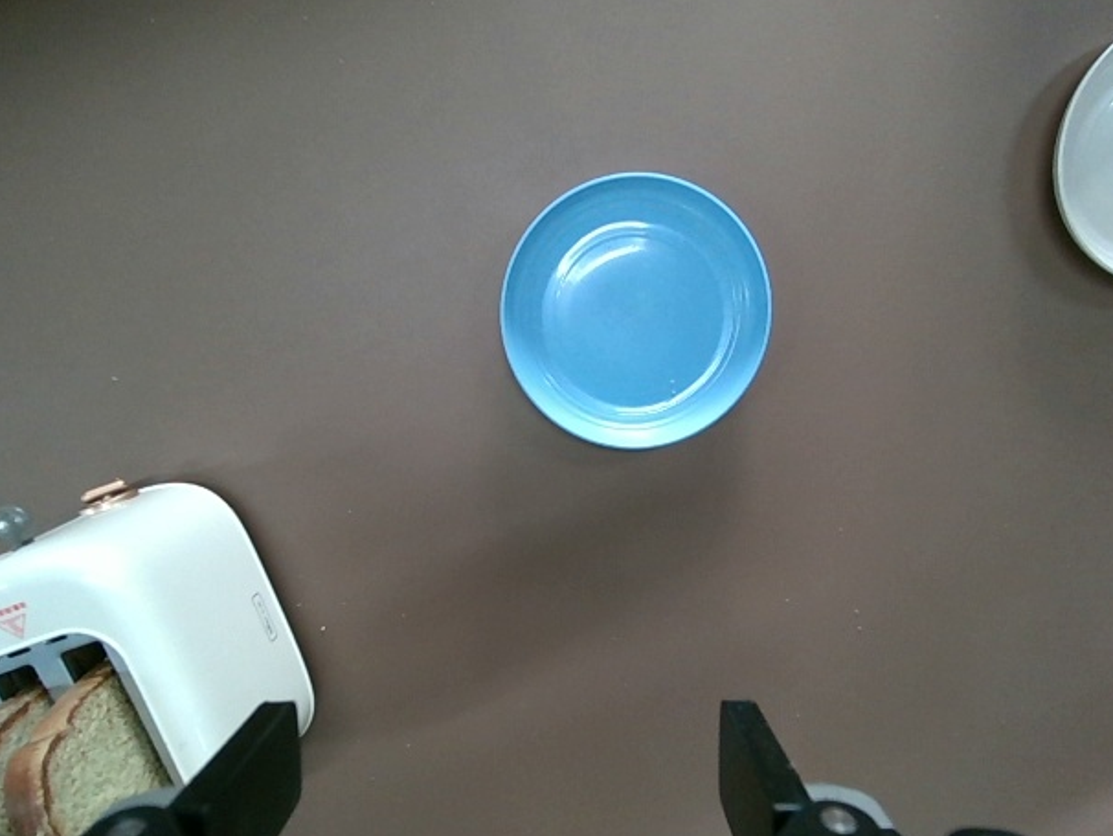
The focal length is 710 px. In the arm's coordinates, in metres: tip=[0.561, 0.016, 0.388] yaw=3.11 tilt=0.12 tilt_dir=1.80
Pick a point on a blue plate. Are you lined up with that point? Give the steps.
Blue plate: pixel (636, 311)
Where the gripper would land: (528, 420)
Offset right in the image ≈ 0.084 m
Offset up in the image ≈ 0.082 m
Image right, in the arm's axes = (cos(yaw), sin(yaw)) = (cos(3.11), sin(3.11)) = (-1.000, 0.032)
Image up, in the arm's axes = (-sin(yaw), cos(yaw)) = (-0.032, -1.000)
Move = offset right × image right + offset up × image up = 0.084 × (-1.000, 0.032) + 0.082 × (-0.032, -1.000) = (-0.087, -0.079) m
New position = tip + move = (0.561, 0.016) + (-0.087, -0.079) = (0.474, -0.063) m
Distance to move = √((-0.087)² + (-0.079)²) = 0.118 m
Lined up (within 0.02 m)? 0.118 ≥ 0.02, so no
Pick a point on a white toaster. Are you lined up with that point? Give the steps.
White toaster: pixel (146, 610)
Where the gripper would land: (528, 420)
Offset right in the image ≈ -0.221 m
Offset up in the image ≈ -0.077 m
Image right, in the arm's axes = (cos(yaw), sin(yaw)) = (cos(3.11), sin(3.11)) = (-1.000, 0.032)
Image up, in the arm's axes = (-sin(yaw), cos(yaw)) = (-0.032, -1.000)
Move = offset right × image right + offset up × image up = -0.221 × (-1.000, 0.032) + (-0.077) × (-0.032, -1.000) = (0.223, 0.070) m
New position = tip + move = (0.561, 0.016) + (0.223, 0.070) = (0.784, 0.086) m
Distance to move = √(0.223² + 0.070²) = 0.234 m
Lined up (within 0.02 m)? 0.234 ≥ 0.02, so no
